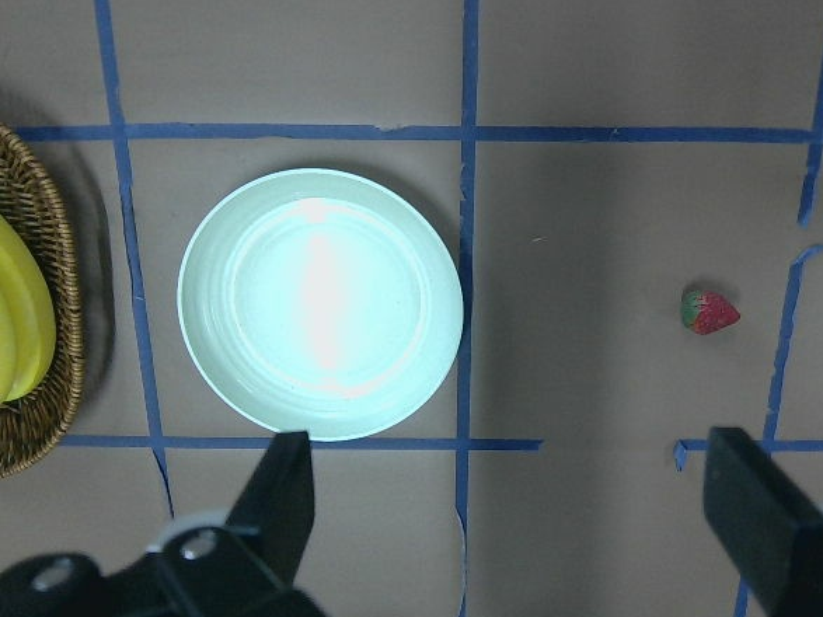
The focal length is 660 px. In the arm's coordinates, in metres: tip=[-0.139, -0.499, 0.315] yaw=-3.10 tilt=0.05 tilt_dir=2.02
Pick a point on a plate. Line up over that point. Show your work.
Plate: pixel (323, 310)
Where the gripper would land: (477, 231)
Offset right in the picture ≈ -0.111 m
Offset up in the picture ≈ -0.054 m
Picture right, in the arm's axes = (cos(yaw), sin(yaw)) = (cos(-3.10), sin(-3.10)) = (-0.999, -0.042)
Picture up, in the arm's axes = (-sin(yaw), cos(yaw)) = (0.042, -0.999)
Move = offset right × picture right + offset up × picture up = -0.111 × (-0.999, -0.042) + (-0.054) × (0.042, -0.999) = (0.109, 0.059) m
Target = tip + move = (-0.139, -0.499) + (0.109, 0.059) = (-0.030, -0.440) m
Length of the move = √(0.109² + 0.059²) = 0.124 m
Already lined up (within 0.02 m)? 0.124 ≥ 0.02, so no
